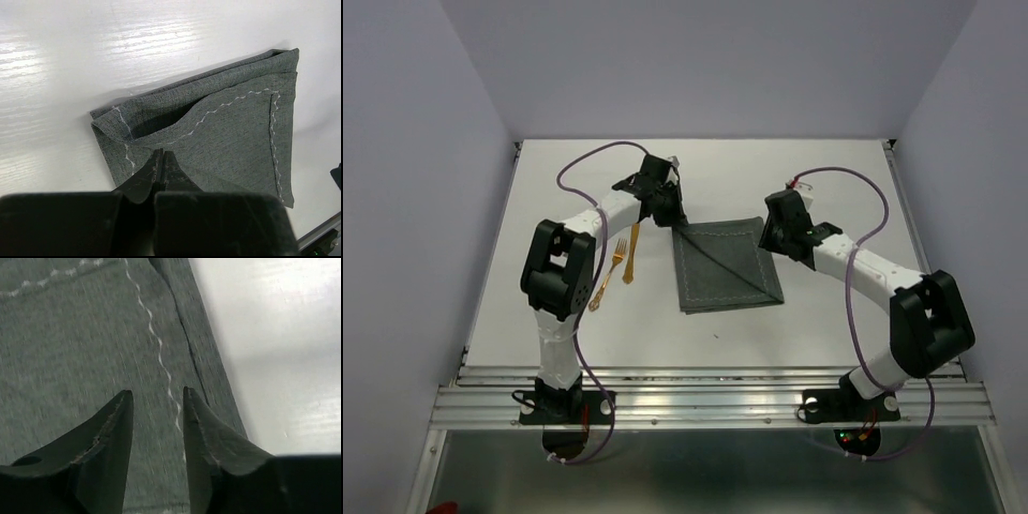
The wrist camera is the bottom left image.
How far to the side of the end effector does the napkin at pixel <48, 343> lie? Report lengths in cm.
left 8.2
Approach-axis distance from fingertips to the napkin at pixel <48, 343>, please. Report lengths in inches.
3.2
